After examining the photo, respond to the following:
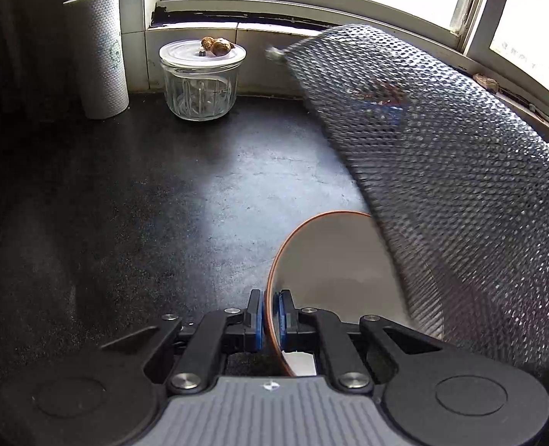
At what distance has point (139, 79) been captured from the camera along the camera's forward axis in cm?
34.8

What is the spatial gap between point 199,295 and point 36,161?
275mm

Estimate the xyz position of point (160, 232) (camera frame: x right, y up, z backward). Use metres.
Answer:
(-0.094, -0.008, -0.224)

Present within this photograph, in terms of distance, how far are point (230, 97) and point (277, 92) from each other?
0.10 metres

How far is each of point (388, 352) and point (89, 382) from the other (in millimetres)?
79

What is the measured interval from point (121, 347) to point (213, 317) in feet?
0.12

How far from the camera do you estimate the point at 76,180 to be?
9.65 inches

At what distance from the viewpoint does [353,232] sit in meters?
0.16

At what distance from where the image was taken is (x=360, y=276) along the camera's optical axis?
6.62 inches

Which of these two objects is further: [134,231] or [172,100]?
[172,100]

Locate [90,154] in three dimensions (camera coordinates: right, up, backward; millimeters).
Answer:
(-209, 79, -272)

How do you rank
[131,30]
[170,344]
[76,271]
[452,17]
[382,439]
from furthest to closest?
1. [452,17]
2. [131,30]
3. [76,271]
4. [170,344]
5. [382,439]

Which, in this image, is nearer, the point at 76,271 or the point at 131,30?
the point at 76,271

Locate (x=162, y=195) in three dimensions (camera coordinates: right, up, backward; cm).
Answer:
(-10.3, 2.6, -24.9)

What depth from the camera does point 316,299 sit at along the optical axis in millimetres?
163

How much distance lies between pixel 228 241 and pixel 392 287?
131mm

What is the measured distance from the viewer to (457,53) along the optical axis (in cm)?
37.3

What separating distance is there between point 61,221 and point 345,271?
0.807 ft

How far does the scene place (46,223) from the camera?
0.683ft

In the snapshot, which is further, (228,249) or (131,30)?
(131,30)

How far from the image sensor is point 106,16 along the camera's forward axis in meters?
0.22

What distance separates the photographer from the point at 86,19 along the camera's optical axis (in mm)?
208

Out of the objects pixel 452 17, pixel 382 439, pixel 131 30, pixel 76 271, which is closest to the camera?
pixel 382 439
